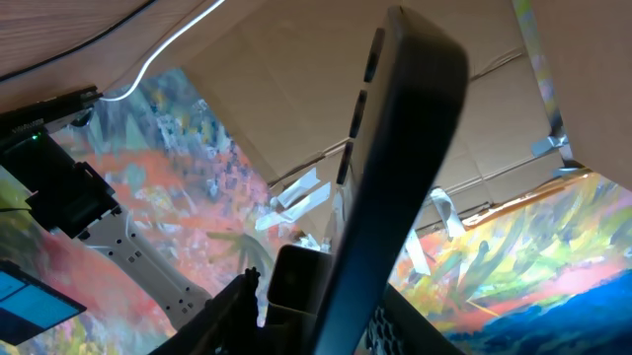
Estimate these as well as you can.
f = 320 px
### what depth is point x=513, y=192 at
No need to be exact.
40 inches

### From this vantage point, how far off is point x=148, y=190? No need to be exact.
44 inches

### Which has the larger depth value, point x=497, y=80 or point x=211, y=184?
point x=211, y=184

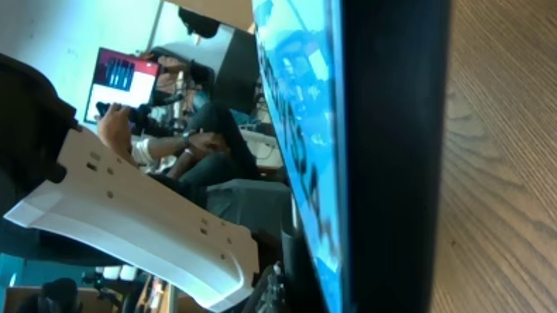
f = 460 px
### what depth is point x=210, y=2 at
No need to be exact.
30 inches

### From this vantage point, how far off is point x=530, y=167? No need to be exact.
13 inches

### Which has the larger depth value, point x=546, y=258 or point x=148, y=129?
point x=148, y=129

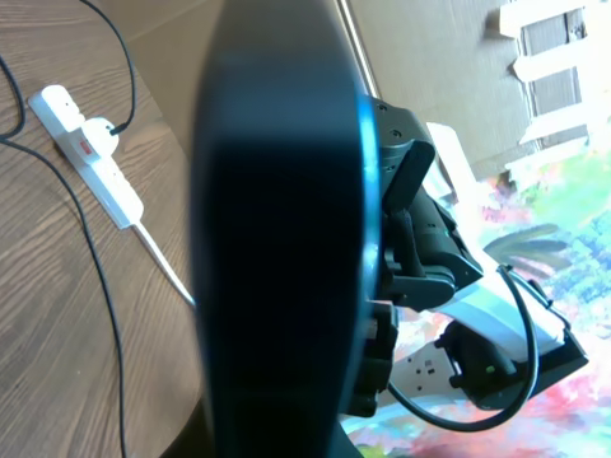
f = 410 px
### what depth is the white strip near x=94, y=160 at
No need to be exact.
20 inches

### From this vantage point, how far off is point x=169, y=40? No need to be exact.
32 inches

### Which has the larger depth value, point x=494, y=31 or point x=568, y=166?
point x=568, y=166

